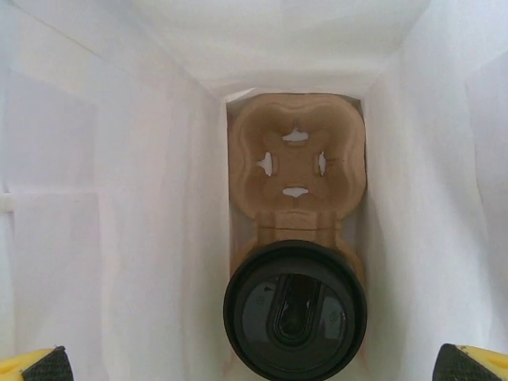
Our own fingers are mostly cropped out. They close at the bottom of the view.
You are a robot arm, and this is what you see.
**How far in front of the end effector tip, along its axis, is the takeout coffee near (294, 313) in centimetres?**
10.4 cm.

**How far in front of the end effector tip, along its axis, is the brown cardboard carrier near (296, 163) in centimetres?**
24.1 cm.

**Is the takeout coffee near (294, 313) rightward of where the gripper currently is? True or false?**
True.

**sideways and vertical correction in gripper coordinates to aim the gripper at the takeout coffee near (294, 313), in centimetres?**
Right: 2.7 cm, then down: 6.9 cm.

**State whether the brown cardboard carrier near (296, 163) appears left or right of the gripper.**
Right.

